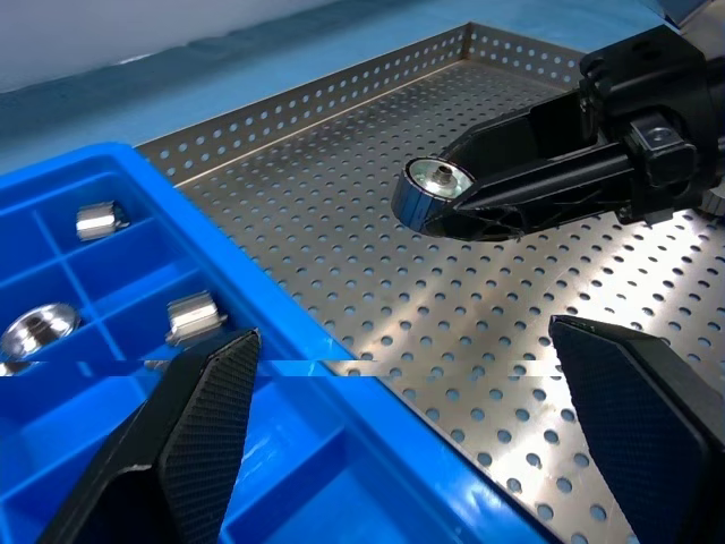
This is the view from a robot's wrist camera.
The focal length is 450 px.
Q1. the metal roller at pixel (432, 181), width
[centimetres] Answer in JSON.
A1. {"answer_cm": 3.2}

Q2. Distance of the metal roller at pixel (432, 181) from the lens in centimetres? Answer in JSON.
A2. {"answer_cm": 17.6}

